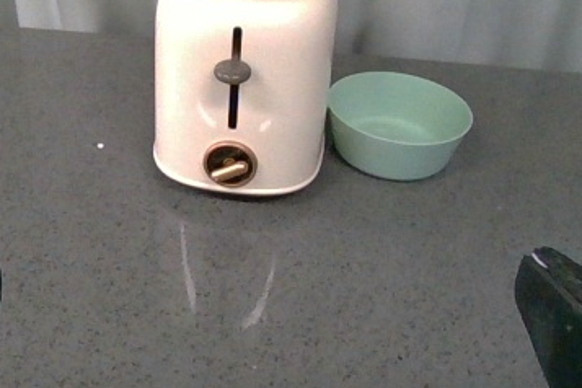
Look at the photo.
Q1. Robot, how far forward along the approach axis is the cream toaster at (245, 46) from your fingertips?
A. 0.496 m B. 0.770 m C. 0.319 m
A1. C.

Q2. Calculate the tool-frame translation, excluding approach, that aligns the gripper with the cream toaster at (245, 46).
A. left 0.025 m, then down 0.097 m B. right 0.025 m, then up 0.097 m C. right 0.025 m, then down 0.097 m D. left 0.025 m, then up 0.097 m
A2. C.

